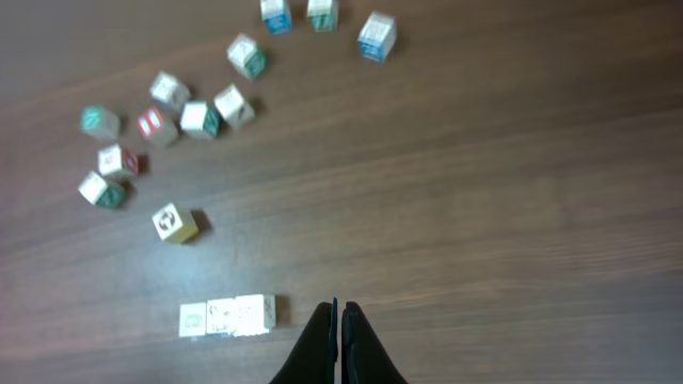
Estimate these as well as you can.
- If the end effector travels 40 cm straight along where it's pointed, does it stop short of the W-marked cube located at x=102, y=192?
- no
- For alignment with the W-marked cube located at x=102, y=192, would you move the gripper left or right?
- left
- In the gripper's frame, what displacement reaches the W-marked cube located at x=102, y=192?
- 28.3 cm to the left, 10.0 cm down, 29.8 cm forward
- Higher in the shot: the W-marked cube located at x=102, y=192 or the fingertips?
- the W-marked cube located at x=102, y=192
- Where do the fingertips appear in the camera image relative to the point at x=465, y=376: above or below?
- above
